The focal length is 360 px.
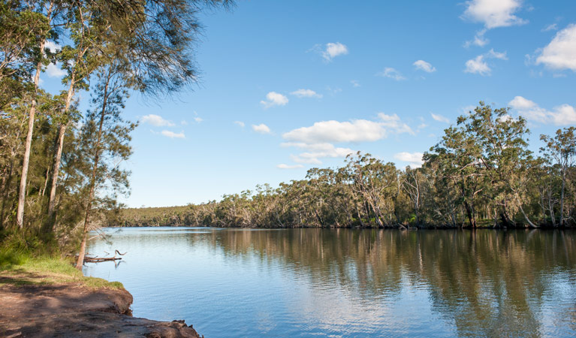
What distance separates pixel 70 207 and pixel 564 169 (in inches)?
2518

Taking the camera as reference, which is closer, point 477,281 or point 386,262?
point 477,281

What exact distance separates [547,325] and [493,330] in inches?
74.3

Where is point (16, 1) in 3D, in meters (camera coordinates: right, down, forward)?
(-8.74, -5.37, 11.52)

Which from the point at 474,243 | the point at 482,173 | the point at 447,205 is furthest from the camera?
the point at 447,205

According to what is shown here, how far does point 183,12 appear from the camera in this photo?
7148mm

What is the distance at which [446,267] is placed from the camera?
24.1 meters

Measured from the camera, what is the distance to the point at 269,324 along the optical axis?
43.6ft

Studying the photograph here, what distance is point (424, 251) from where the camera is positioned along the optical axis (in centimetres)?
3341

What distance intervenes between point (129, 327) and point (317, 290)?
11422 mm

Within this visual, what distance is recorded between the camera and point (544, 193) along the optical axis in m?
58.1

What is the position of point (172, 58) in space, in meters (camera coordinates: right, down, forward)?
(-2.50, -2.38, 7.76)

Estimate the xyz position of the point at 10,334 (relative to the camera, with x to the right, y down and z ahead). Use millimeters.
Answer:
(-5444, 3253, 7039)

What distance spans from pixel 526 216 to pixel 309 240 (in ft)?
116

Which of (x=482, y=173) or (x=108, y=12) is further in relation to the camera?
(x=482, y=173)

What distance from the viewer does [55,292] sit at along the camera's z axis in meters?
11.8

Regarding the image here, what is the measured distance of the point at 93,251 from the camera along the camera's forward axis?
137 ft

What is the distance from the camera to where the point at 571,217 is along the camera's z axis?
5381 cm

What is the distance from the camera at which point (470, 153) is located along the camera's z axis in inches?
2253

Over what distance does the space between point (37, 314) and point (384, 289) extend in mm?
14623

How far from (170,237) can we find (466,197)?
5520 centimetres

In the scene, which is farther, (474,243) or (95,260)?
(474,243)

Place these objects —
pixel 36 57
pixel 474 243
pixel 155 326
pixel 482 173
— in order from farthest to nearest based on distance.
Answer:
pixel 482 173 > pixel 474 243 > pixel 36 57 > pixel 155 326
